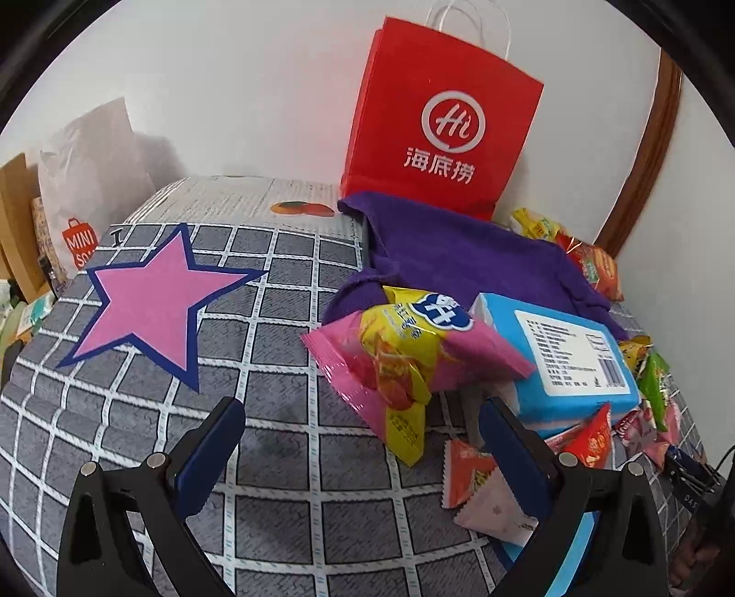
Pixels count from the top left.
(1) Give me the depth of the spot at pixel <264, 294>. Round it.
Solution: Roughly 0.21 m
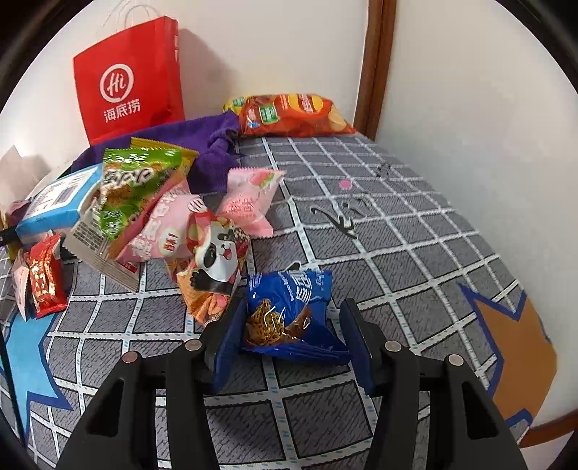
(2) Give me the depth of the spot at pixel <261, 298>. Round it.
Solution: Roughly 0.10 m
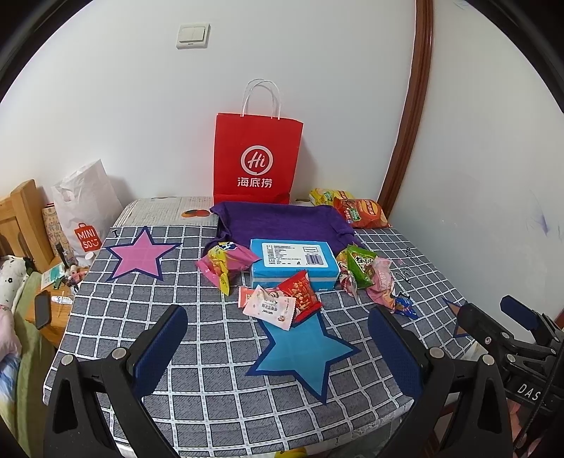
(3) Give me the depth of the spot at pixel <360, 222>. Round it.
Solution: Roughly 0.63 m
